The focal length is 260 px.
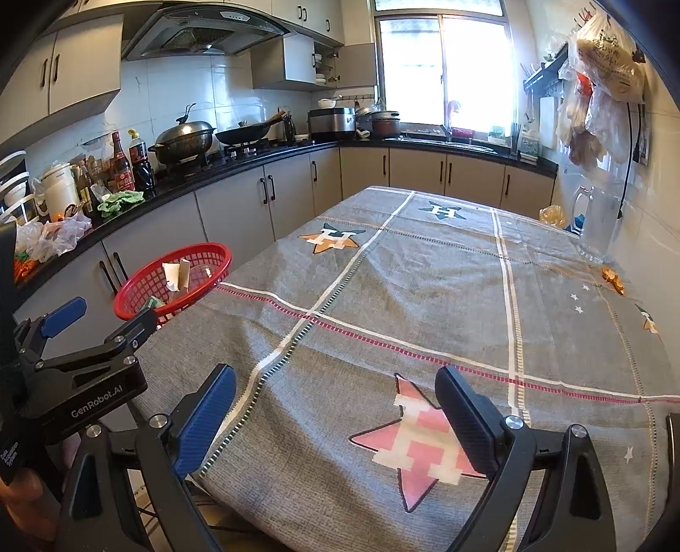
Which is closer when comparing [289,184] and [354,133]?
[289,184]

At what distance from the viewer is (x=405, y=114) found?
1.746m

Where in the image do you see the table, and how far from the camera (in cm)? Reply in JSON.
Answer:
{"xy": [425, 297], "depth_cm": 28.0}

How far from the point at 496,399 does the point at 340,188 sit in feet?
5.873

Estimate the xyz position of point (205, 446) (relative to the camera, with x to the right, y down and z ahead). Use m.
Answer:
(-0.047, 0.055, 0.073)

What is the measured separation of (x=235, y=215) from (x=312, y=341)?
0.960m

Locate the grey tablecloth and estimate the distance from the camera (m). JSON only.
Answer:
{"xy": [552, 331], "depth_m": 0.218}

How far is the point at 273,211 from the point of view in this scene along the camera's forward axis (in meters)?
1.225

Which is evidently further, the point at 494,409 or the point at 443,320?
the point at 443,320

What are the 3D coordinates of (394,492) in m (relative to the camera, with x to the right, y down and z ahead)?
(0.036, 0.123, 0.123)

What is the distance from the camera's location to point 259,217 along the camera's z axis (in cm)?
114.8

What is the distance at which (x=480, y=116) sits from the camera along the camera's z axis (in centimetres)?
144.4

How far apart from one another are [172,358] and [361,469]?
19.9 centimetres

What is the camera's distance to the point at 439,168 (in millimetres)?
1366

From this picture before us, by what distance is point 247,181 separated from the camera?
40.01 inches

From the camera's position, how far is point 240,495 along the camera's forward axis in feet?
0.393

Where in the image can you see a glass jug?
[597,229]

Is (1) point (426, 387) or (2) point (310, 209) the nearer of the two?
(1) point (426, 387)

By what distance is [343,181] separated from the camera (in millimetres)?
1728

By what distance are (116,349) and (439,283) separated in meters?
0.319
